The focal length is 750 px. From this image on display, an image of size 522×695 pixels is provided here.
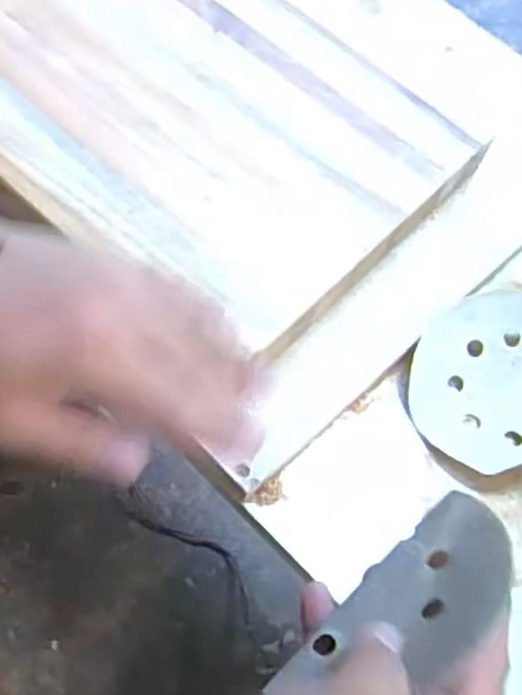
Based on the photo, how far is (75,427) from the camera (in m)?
0.302

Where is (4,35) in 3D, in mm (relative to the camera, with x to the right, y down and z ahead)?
(-166, -200, 487)

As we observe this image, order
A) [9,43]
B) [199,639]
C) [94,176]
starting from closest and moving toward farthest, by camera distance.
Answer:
[94,176], [9,43], [199,639]

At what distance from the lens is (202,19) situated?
51.2 centimetres

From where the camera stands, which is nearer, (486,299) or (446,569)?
(446,569)

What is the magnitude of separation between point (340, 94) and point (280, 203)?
95 mm

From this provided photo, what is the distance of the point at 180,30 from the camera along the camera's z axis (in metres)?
0.504

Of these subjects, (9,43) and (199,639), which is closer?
(9,43)

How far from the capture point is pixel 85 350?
0.288 meters

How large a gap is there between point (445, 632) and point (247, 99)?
338 millimetres

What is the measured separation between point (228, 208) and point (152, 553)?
1.847 feet

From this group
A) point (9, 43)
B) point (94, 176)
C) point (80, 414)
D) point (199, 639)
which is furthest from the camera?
point (199, 639)

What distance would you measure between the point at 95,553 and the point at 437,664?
666mm

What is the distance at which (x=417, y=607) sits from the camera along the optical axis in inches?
11.98

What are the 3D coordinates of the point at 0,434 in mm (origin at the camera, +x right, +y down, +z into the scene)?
(-107, 36, 297)

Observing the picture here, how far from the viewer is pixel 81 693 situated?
818 mm

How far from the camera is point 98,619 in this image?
0.824 m

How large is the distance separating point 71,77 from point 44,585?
584 millimetres

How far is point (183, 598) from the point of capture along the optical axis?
0.875 m

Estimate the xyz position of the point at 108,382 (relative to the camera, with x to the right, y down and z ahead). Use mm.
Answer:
(-61, 14, 295)

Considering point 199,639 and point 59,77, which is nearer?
point 59,77

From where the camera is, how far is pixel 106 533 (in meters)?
0.889

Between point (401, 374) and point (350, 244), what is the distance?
0.286 ft
